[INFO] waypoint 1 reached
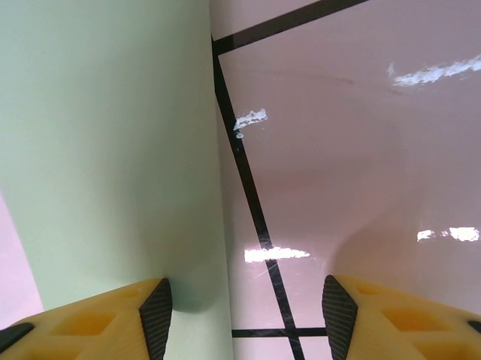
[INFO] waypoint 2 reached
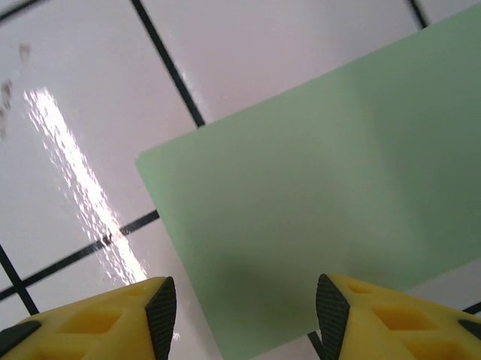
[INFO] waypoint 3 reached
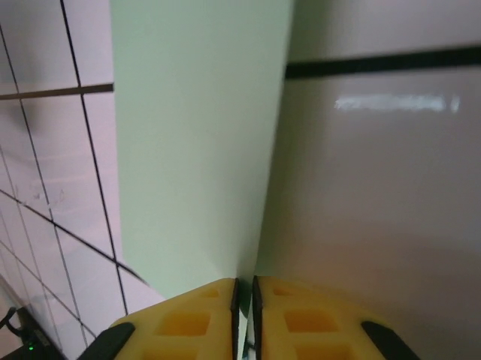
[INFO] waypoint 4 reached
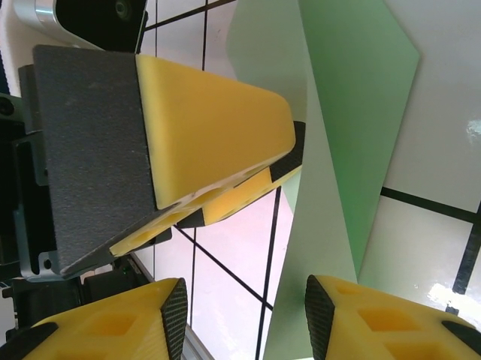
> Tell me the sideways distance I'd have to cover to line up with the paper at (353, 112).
2.0 in right
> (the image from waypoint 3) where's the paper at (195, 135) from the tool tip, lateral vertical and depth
0.7 in left / 1.6 in up / 1.3 in forward
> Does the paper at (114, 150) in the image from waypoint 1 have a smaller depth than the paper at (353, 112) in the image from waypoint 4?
Yes
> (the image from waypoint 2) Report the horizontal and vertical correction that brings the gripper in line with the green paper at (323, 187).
1.3 in right / 0.6 in up
